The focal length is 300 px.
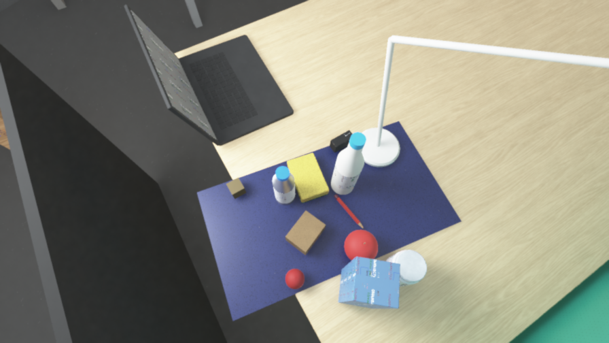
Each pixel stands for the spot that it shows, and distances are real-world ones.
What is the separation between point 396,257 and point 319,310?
20.6cm

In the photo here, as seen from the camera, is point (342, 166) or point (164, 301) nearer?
point (342, 166)

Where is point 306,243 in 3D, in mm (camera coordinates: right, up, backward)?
(5, -162, -687)

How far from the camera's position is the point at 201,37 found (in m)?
1.926

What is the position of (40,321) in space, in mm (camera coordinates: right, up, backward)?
(-1094, -621, -1262)

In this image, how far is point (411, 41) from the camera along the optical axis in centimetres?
51.0

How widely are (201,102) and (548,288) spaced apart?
0.990 metres

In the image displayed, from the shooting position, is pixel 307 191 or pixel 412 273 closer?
pixel 412 273

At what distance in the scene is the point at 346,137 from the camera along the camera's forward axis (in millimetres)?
808

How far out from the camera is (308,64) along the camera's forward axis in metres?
0.958

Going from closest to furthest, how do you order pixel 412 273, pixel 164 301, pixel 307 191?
pixel 412 273, pixel 307 191, pixel 164 301

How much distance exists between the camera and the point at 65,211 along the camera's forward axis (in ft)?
2.026

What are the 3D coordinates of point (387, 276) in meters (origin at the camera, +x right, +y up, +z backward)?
(0.139, -0.176, -0.510)

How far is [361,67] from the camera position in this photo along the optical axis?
0.956 meters

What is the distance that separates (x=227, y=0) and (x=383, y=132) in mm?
1783

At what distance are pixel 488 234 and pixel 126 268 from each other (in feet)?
2.911

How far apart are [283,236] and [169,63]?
54.3 cm

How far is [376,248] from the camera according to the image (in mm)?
671

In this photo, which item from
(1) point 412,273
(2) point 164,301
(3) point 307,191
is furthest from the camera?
(2) point 164,301

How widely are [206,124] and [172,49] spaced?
4.454 ft

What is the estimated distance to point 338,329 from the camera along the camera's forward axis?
65.6cm

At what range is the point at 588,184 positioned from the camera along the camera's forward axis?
0.806m
